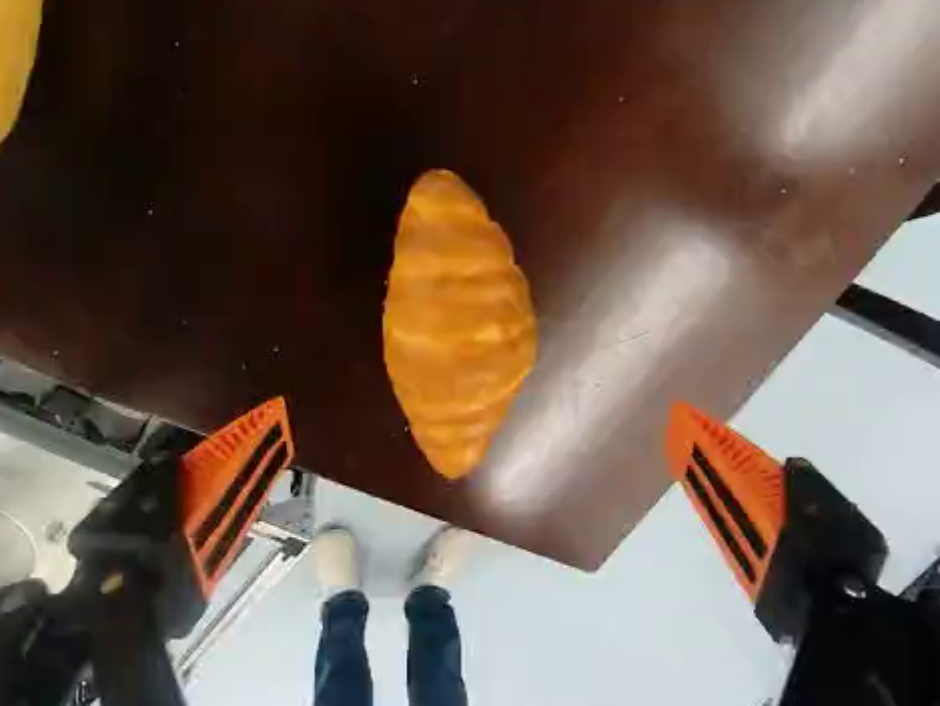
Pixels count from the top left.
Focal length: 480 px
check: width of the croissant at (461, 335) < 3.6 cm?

No.

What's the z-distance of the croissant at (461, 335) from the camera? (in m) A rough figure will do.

0.19 m.

